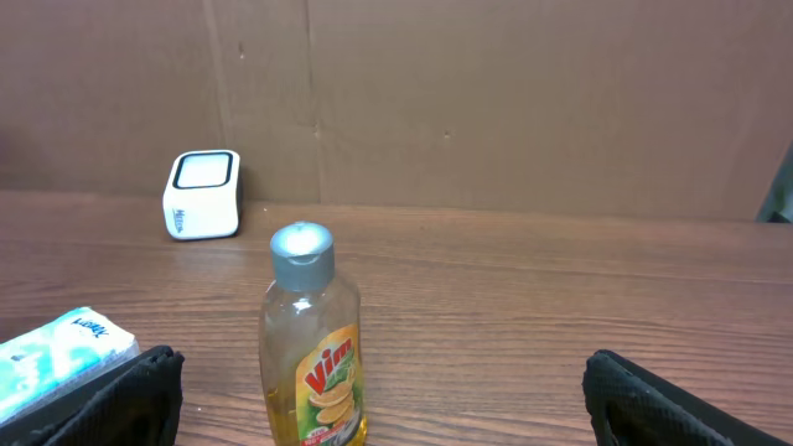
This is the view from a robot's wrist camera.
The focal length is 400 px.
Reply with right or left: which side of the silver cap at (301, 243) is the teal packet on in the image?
Left.
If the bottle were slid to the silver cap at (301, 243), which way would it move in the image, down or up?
Up.
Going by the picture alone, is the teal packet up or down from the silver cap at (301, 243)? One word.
Down.
